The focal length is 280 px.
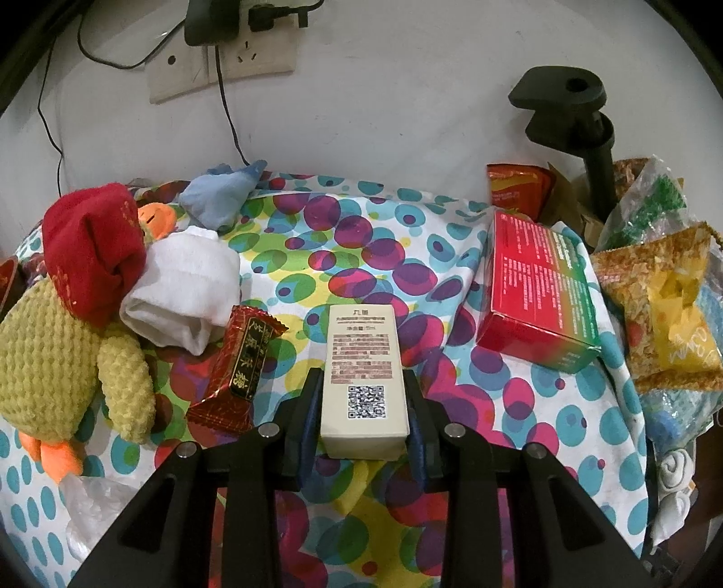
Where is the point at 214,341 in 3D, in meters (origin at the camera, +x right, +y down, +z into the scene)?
(-0.081, 0.019, 0.138)

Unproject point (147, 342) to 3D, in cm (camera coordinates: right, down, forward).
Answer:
(-13.4, 2.2, 13.6)

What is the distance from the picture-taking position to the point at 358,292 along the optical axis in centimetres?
16.7

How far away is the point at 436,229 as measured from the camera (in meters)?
0.201

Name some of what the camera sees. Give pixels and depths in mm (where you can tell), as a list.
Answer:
- black clamp stand [583,131]
- yellow plush duck [49,362]
- white cloth roll [185,294]: 115 mm
- spotted tablecloth [361,253]: 192 mm
- red snack packet [239,367]: 110 mm
- red cloth [90,253]

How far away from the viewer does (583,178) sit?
206 mm

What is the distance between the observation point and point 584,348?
0.113 m

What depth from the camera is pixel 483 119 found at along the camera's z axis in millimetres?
193

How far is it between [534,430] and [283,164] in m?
0.301

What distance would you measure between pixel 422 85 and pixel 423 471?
0.263m

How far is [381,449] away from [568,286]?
5.68 inches

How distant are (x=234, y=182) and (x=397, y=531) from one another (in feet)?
0.785

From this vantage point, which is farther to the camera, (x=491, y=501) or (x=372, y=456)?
(x=372, y=456)

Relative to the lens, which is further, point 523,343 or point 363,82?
point 363,82

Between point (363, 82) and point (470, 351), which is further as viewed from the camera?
point (363, 82)

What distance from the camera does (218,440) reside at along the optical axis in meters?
0.107

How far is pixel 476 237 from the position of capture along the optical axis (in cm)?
19.3

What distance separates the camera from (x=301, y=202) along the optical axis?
0.202 meters
